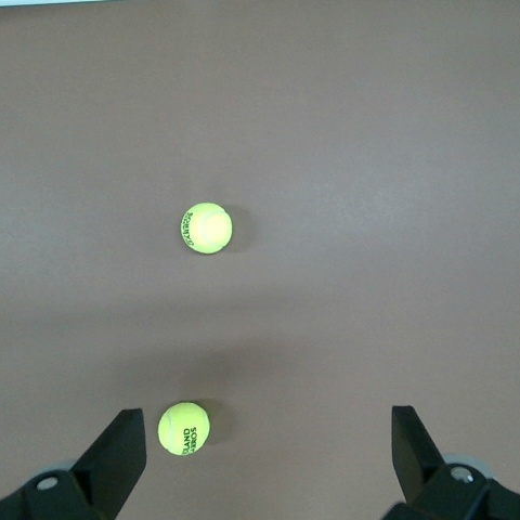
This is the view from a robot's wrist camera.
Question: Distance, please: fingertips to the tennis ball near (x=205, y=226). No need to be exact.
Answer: 0.40 metres

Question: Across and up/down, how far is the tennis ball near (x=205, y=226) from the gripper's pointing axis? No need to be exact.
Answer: left 0.10 metres / up 0.06 metres

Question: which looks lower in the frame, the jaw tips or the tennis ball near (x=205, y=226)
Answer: the jaw tips

